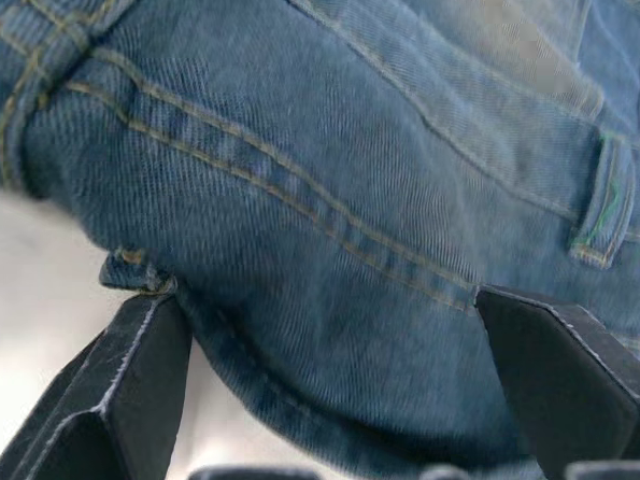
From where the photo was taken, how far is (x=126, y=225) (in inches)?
3.00

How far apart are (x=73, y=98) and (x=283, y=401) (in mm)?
75

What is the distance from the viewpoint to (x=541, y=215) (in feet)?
0.467

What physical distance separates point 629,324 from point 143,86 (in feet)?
0.536

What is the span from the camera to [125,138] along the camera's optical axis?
76mm

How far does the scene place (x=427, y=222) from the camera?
0.372ft

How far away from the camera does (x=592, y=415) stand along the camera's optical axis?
0.066 m

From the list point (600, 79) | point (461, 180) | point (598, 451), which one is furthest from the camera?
point (600, 79)

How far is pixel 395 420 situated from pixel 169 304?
6.2 cm

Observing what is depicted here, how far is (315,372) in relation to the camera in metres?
0.097

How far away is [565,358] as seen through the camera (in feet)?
0.233

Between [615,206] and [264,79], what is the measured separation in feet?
0.425

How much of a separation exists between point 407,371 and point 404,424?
0.013m

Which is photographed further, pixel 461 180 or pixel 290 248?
pixel 461 180

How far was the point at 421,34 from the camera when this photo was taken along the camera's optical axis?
5.28 inches

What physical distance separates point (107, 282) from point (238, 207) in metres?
0.029

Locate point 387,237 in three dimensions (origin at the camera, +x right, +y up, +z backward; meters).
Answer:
(0.017, 0.001, -0.107)

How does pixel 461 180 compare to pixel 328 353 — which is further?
pixel 461 180

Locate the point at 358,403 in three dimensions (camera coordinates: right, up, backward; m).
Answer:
(0.009, -0.039, -0.100)

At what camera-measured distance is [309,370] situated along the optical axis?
9.6 centimetres

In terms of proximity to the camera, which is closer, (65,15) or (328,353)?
(65,15)

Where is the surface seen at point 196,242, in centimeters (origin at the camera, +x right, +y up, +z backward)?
(-2.4, -0.1, -8.0)

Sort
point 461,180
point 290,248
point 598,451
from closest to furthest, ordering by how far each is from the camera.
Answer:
point 598,451 < point 290,248 < point 461,180
